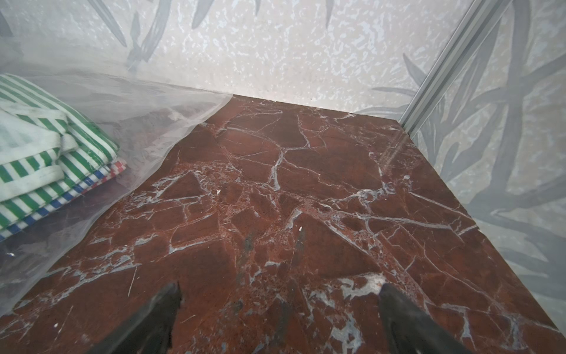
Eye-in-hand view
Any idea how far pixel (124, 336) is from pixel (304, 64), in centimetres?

Estimated: 43.5 centimetres.

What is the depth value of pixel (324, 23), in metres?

It's roughly 0.355 metres from the lens.

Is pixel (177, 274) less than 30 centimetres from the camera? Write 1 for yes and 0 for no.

1

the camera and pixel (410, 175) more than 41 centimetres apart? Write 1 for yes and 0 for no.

0

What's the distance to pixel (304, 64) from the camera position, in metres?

0.397 metres.

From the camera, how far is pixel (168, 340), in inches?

The camera is 3.4 inches from pixel (168, 340).

